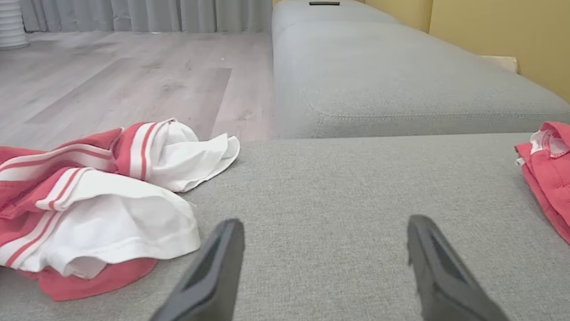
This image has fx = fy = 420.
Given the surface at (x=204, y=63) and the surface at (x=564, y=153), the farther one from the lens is the surface at (x=204, y=63).
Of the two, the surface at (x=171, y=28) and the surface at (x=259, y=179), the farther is the surface at (x=171, y=28).
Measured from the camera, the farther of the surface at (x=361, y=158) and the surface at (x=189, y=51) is the surface at (x=189, y=51).
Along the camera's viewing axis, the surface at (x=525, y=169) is 14.3 inches out.
